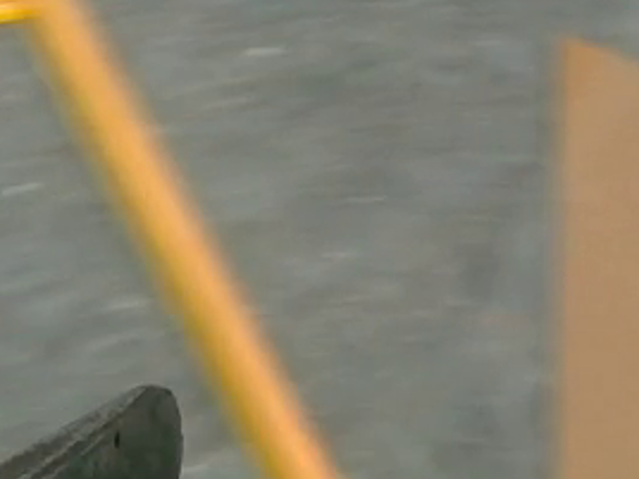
Operator: Say the depth of point column 380, row 156. Give it in centimetres. Return JSON.
Robot: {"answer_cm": 54.3}
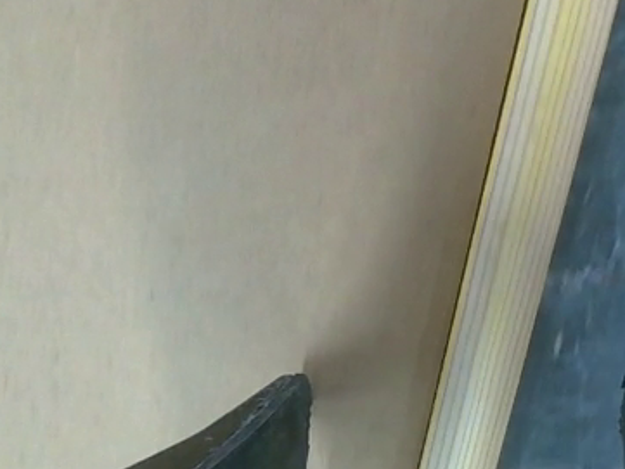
Operator: Say the depth of point column 51, row 227. Give it in centimetres. Return JSON.
Robot: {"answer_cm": 17.0}
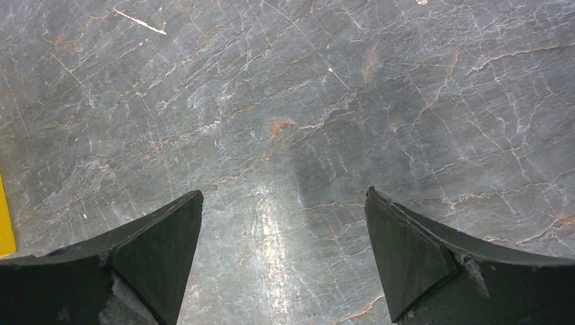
Operator: Say the depth of point column 543, row 229. Give it in centimetres. Return JSON.
Robot: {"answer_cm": 16.4}
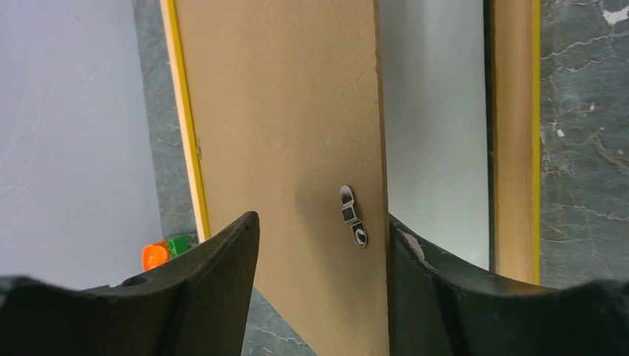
Operator: Say the depth of point column 198, row 303. Give it in centimetres. Return JSON.
Robot: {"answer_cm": 7.4}
